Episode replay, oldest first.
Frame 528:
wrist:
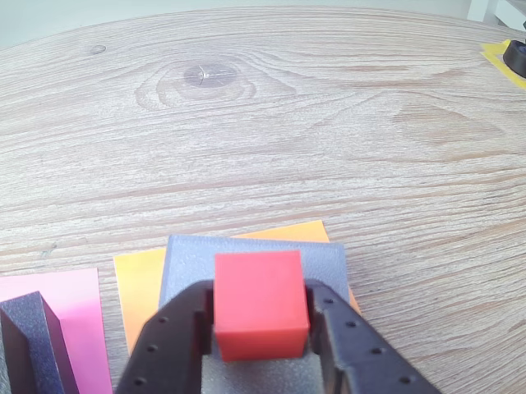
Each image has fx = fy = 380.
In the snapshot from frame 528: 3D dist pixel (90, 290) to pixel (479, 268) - 0.236 m
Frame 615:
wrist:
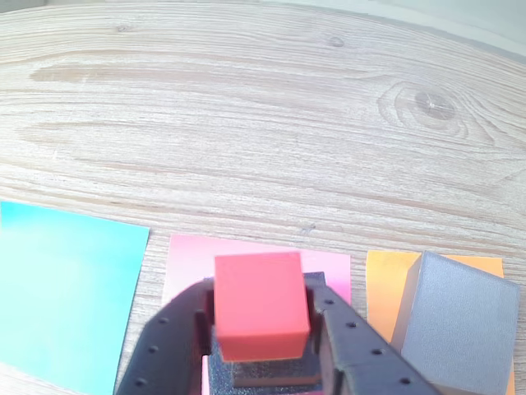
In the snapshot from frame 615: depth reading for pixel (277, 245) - 0.267 m
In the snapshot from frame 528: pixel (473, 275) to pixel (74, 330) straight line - 0.236 m
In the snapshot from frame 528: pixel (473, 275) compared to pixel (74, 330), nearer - Pixel (74, 330)
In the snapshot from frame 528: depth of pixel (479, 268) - 0.200 m
